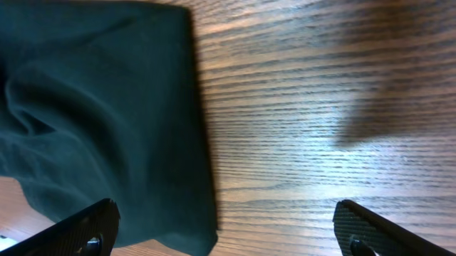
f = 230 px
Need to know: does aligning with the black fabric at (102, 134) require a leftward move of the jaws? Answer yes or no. yes
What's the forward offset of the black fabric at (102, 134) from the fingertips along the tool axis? Around 0.069 m to go.
